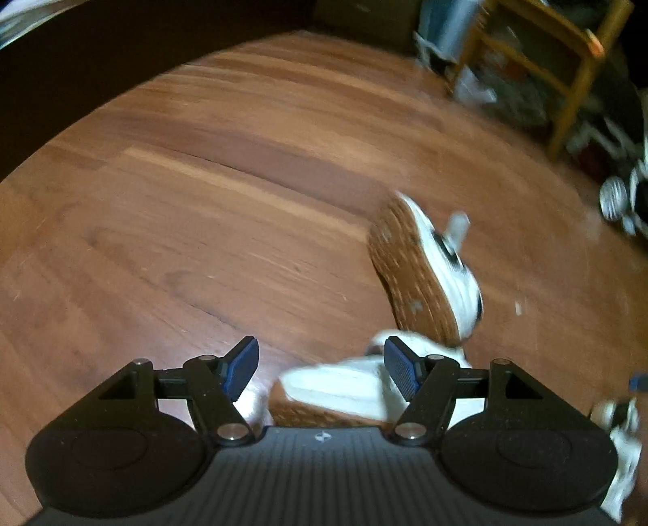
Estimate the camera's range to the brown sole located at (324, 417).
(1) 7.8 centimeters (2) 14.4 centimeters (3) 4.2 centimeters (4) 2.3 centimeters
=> (2)
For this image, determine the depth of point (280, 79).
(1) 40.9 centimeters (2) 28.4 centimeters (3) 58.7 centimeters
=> (3)
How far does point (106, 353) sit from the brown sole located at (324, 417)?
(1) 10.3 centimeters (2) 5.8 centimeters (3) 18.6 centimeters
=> (3)
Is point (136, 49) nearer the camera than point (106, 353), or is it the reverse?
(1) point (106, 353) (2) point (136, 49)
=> (1)
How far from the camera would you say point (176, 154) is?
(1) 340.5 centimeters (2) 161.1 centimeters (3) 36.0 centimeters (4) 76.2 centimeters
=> (3)
